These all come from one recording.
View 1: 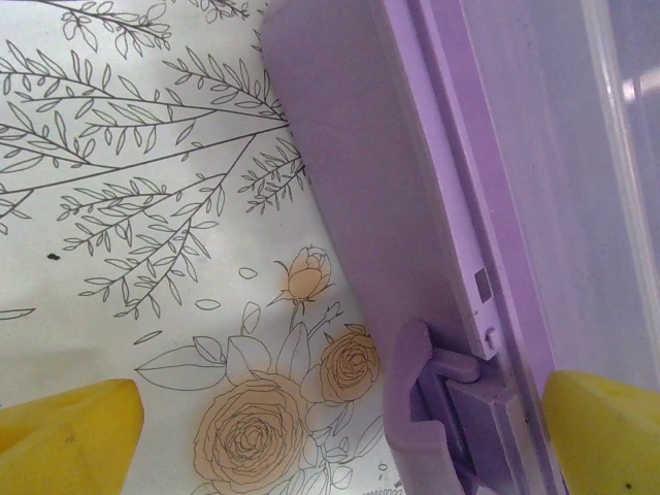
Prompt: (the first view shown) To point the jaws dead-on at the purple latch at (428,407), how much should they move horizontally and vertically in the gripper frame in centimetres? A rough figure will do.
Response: right 2, then down 0

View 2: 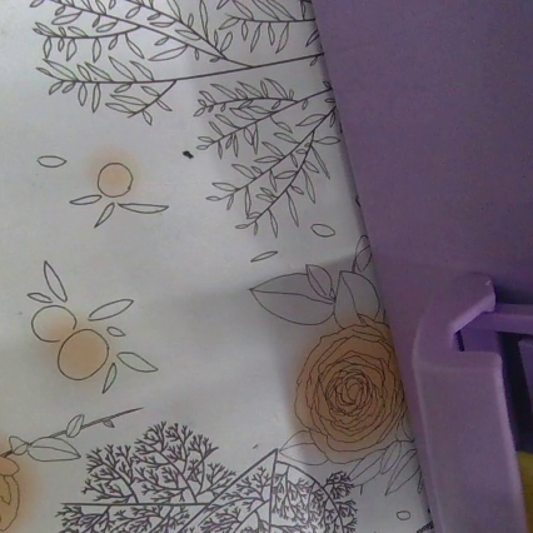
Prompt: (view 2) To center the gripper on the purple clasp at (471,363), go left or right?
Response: right

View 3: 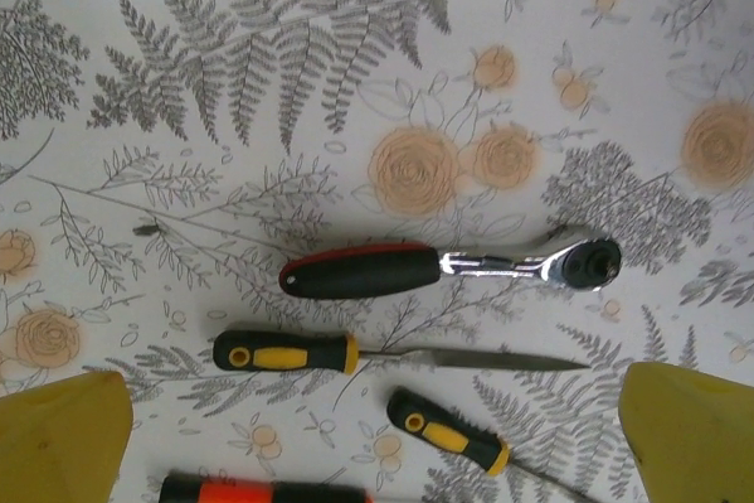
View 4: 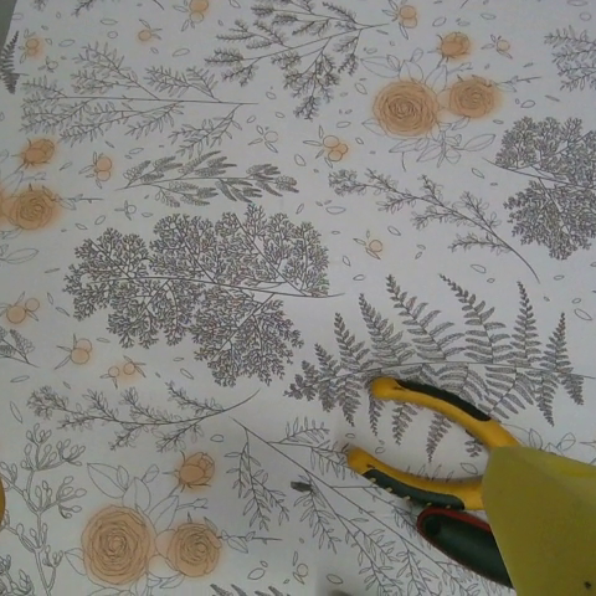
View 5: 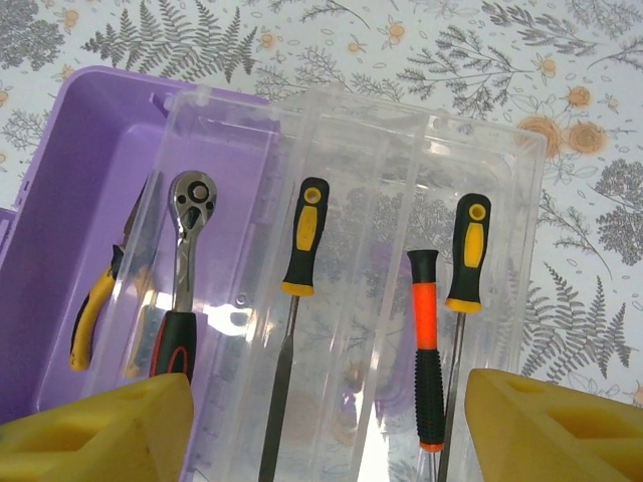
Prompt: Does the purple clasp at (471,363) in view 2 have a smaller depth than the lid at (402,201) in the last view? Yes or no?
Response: yes

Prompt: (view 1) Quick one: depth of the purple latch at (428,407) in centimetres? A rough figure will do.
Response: 10

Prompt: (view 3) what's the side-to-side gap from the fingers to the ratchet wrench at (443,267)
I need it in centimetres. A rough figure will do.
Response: right 3

